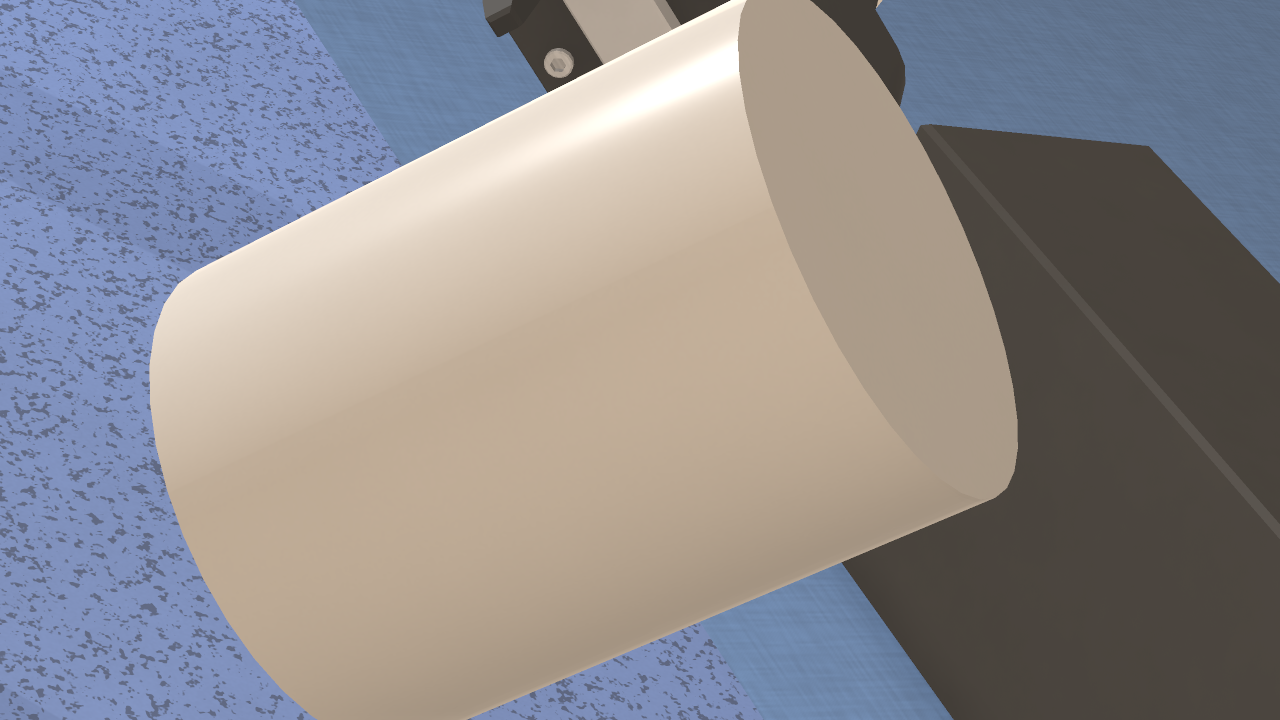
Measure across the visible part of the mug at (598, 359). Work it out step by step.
Actual span ≈ 12.1 cm
Endpoints: (183, 535), (954, 210)
Apparent span = √((954 − 183)² + (535 − 210)²) = 837 px
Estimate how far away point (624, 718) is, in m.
0.56
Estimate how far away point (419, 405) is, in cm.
41.3
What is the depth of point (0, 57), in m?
0.68
